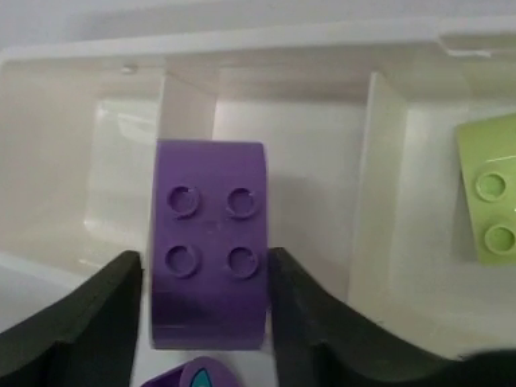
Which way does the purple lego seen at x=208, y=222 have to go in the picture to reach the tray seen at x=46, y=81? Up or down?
up
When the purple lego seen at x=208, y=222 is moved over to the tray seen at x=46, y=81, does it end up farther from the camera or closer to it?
farther
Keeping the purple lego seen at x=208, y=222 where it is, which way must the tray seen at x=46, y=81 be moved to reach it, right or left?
right
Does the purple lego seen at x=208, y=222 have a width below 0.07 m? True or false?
true
